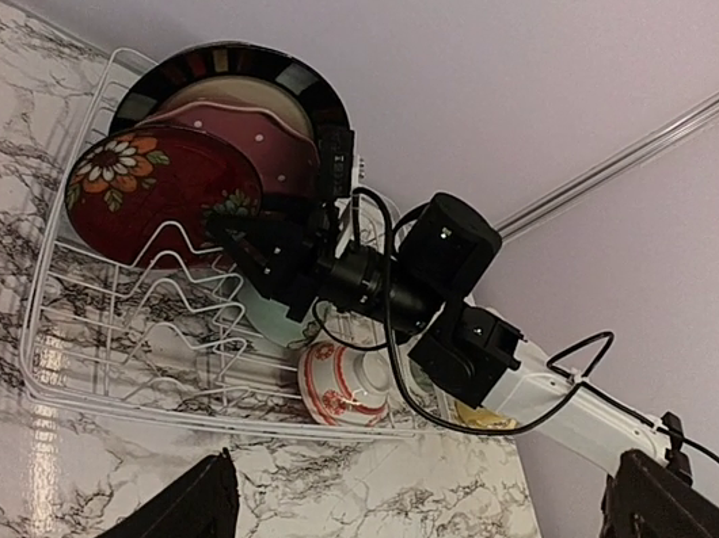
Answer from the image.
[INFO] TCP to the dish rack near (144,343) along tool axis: 22cm
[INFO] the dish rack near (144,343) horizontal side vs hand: left
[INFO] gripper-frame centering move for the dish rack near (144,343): 24cm to the left, then 13cm down
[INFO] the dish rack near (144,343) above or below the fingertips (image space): above
